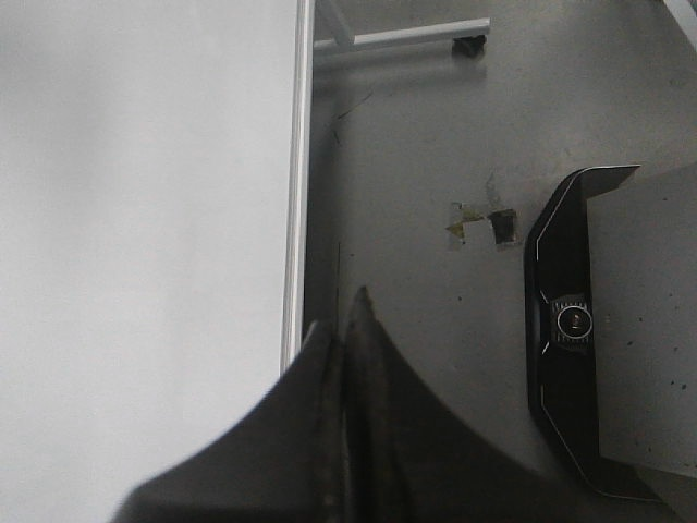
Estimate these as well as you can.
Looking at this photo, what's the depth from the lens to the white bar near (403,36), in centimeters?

108.5

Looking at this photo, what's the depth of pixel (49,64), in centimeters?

33.8

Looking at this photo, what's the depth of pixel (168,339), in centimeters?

35.0

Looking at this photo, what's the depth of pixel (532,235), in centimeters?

97.0

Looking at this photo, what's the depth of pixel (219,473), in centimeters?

5.6

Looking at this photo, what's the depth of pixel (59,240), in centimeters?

33.0

